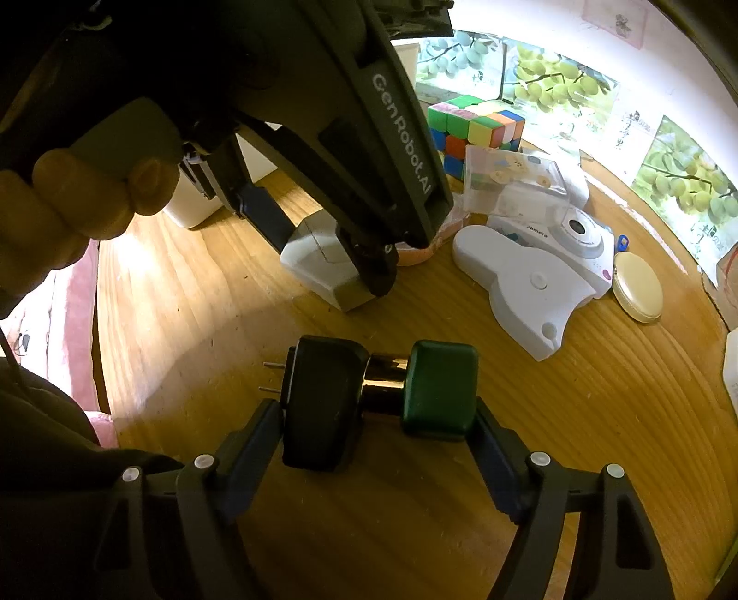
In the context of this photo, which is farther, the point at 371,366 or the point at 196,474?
the point at 371,366

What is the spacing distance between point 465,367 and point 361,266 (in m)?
0.057

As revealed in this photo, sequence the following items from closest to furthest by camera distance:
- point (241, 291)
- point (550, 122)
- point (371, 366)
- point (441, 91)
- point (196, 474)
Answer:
point (196, 474), point (371, 366), point (241, 291), point (550, 122), point (441, 91)

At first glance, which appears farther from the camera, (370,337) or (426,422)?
(370,337)

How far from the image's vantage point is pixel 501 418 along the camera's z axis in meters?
0.124

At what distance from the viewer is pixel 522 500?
0.058 metres

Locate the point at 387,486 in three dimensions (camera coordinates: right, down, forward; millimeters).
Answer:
(6, 73, 116)

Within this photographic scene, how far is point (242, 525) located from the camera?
0.364ft

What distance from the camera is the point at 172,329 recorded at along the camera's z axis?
0.164 m

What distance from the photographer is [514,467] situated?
6.7 cm

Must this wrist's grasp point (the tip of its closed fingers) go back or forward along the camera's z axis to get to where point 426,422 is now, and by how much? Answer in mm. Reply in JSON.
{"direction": "back", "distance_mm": 36}

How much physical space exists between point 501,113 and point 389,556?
281 millimetres

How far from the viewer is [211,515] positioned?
0.160ft

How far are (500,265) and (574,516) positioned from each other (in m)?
0.143

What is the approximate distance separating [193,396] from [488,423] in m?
0.157

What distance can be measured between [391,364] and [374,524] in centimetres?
7.7

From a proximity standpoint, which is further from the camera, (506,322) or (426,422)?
(506,322)

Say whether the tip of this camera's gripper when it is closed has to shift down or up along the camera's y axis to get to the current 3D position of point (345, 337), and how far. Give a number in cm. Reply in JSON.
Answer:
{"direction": "up", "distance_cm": 3.1}

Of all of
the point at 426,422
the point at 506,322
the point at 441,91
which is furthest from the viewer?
the point at 441,91

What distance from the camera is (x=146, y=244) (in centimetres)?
20.9

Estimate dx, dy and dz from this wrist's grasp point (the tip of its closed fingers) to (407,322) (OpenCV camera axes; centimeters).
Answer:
(1.7, -3.9, 2.0)

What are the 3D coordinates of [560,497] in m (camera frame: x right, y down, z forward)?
(0.047, 0.043, 0.051)

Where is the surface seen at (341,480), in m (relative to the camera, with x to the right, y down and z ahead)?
(-0.015, 0.072, 0.119)

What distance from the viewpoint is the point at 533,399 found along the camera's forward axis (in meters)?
0.125

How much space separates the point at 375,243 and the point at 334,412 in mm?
66

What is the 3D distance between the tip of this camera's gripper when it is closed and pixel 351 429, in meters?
0.023

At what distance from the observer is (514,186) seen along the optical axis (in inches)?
4.87
